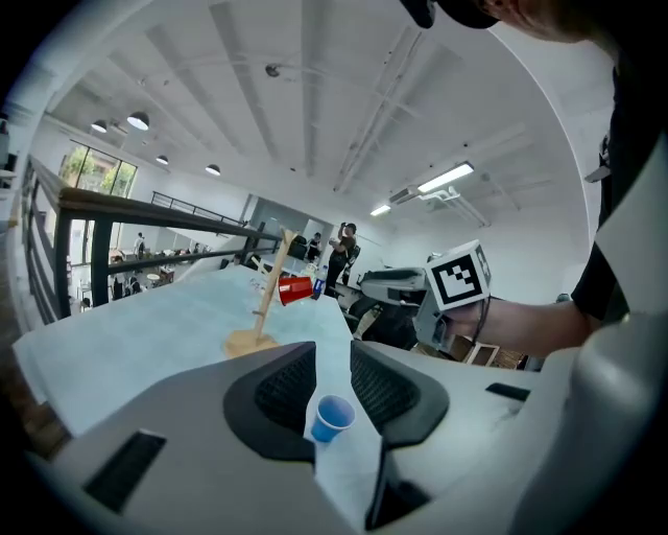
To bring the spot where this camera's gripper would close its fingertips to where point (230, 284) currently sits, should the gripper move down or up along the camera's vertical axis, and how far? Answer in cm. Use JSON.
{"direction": "down", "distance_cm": 5.5}

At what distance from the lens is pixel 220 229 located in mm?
962

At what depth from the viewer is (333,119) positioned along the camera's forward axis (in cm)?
263.8

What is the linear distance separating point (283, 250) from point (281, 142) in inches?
215.18

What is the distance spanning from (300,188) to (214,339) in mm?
6227

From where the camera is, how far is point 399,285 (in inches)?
9.01

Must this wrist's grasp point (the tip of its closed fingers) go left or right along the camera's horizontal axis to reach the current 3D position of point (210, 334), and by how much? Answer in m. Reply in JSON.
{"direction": "left", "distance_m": 0.349}

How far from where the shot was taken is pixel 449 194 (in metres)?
2.331

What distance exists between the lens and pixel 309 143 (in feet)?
12.083

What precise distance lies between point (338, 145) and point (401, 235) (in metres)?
3.887

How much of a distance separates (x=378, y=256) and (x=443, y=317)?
6.408 m

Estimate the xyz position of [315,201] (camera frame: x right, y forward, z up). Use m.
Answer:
(-0.616, 5.829, 2.406)

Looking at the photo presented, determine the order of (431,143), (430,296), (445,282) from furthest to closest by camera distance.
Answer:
(431,143), (430,296), (445,282)

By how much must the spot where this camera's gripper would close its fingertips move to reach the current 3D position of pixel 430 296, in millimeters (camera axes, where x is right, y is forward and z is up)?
(128, 85, 9)

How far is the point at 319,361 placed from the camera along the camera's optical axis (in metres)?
0.455

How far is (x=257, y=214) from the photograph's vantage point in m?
5.993

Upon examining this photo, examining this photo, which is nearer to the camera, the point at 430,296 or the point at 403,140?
the point at 430,296

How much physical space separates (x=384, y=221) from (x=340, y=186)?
228.7 centimetres

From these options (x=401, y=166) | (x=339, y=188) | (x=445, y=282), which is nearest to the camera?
(x=445, y=282)

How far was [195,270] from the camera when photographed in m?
2.709

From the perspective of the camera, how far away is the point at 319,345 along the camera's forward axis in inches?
21.54

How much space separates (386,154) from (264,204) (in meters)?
4.932

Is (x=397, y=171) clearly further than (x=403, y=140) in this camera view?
Yes

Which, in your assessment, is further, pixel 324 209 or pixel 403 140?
pixel 324 209

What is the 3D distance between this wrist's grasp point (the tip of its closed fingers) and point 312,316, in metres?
0.710

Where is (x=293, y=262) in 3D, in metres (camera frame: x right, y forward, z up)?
(-0.621, 2.550, 0.016)

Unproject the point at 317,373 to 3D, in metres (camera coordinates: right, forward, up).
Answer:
(-0.040, 0.397, -0.313)
